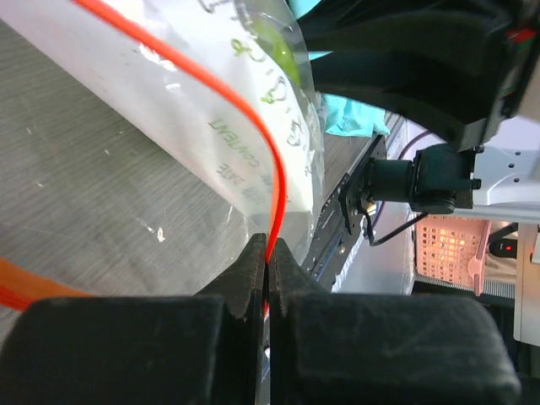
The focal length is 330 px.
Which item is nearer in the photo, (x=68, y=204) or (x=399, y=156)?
(x=68, y=204)

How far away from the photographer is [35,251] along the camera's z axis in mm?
141

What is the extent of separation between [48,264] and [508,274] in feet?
4.35

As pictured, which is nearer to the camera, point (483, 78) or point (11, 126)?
point (11, 126)

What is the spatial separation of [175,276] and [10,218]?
98 millimetres

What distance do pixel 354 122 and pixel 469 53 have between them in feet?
0.82

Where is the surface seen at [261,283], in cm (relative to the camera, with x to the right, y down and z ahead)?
(-0.2, 2.3, 9.5)

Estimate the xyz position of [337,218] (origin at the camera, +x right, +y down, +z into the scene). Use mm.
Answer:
(89, 19, 434)

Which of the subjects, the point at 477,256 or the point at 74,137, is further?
the point at 477,256

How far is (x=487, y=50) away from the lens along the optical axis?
0.447ft

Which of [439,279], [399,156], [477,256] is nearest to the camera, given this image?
[399,156]

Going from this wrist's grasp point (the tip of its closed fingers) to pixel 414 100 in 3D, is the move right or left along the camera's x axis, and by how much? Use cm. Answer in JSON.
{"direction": "right", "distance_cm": 8.3}

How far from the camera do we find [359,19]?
0.17m

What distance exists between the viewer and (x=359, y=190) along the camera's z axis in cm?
46.9

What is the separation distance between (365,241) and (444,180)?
17.0 cm

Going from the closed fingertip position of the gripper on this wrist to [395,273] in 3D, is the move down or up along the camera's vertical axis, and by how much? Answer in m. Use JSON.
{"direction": "down", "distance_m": 0.145}

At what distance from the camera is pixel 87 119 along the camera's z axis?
0.16 metres

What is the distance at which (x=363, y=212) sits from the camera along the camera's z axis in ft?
1.55

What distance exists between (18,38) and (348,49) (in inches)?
5.98

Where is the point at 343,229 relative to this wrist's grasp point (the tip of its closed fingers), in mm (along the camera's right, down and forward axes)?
(102, 18, 299)

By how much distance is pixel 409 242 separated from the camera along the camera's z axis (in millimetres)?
887

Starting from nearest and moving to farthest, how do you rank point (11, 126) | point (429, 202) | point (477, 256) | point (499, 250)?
point (11, 126) → point (429, 202) → point (477, 256) → point (499, 250)

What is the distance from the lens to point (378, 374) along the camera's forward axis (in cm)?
3.0

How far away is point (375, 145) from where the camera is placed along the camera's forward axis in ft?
1.74

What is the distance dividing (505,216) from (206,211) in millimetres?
738

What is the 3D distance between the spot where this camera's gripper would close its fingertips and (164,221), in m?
0.08

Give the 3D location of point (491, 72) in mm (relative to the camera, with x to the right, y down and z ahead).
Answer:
(102, -60, 151)
